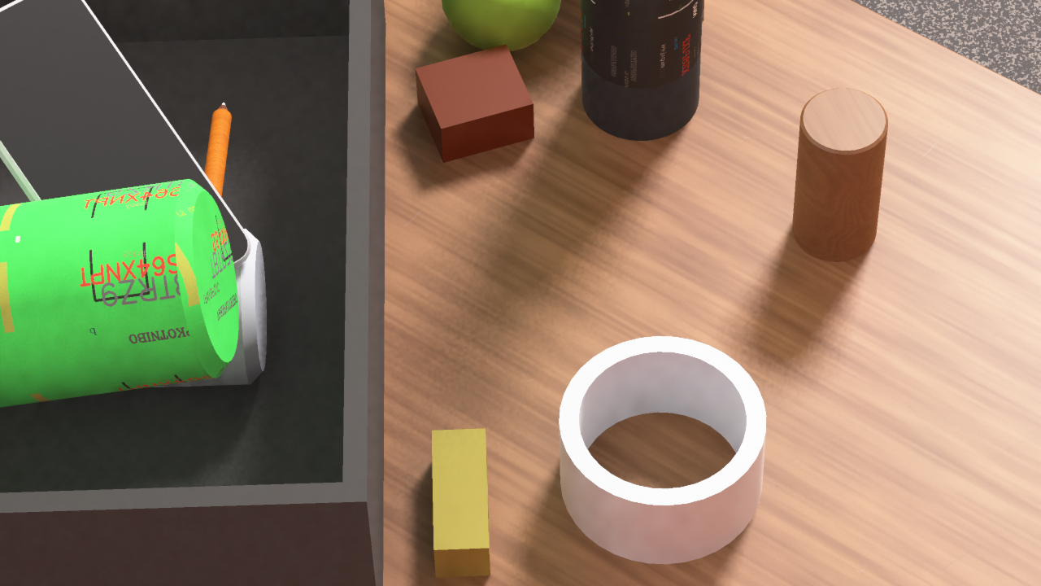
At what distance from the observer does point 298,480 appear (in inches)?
57.79

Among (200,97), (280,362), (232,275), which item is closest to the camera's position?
(232,275)

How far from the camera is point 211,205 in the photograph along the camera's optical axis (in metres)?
1.38

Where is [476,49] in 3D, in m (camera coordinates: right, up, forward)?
(-0.023, 0.126, 1.634)

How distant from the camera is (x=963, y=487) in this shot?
1461 millimetres

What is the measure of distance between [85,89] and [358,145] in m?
0.13

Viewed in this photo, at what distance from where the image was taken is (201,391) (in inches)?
59.07

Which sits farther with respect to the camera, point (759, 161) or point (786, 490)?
point (759, 161)

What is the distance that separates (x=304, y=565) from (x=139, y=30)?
1.270 ft

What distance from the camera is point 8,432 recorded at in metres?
1.49

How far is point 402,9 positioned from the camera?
5.421 ft

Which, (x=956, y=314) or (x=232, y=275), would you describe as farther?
(x=956, y=314)

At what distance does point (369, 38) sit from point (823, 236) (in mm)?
241

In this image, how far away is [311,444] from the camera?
4.856 feet

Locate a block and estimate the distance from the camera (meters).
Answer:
(475, 103), 1.576 meters

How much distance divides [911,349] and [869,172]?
0.290 ft

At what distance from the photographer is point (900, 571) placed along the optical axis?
4.704 feet

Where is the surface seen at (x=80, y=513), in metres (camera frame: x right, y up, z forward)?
(-0.184, -0.092, 1.322)
